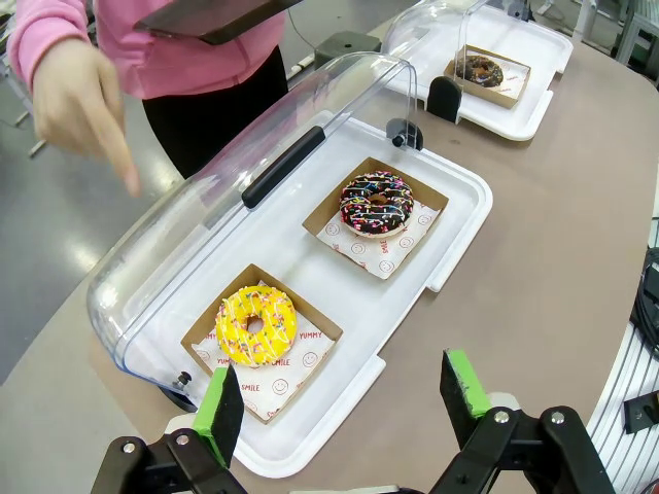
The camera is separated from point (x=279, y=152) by 12 inches.
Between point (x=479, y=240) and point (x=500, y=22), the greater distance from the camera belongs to point (x=500, y=22).
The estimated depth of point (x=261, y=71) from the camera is 29 inches.
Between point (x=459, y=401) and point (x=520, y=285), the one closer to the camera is point (x=459, y=401).
